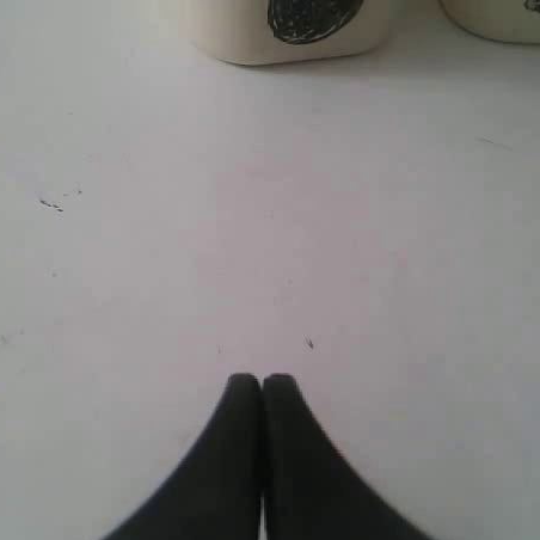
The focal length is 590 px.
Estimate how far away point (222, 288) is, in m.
0.270
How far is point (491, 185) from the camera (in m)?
0.346
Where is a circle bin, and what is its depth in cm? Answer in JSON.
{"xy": [232, 29], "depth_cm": 37.4}
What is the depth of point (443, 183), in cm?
34.2
